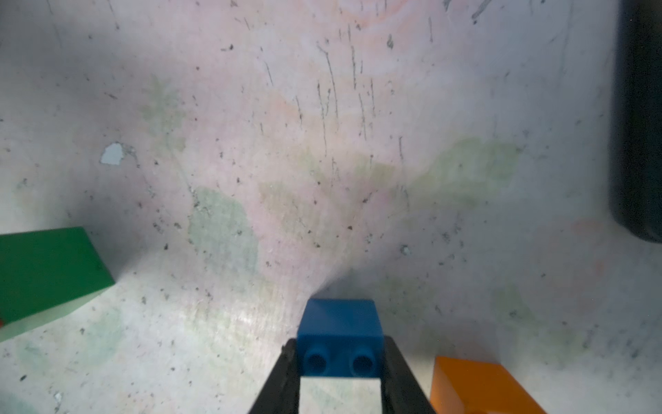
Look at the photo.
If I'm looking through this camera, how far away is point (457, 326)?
About 112 mm.
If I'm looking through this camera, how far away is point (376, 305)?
About 113 mm.
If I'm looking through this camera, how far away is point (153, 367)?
About 120 mm.
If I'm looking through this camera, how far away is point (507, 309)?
About 111 mm.
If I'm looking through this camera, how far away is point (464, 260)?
About 111 mm.
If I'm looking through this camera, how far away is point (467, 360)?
About 113 mm.
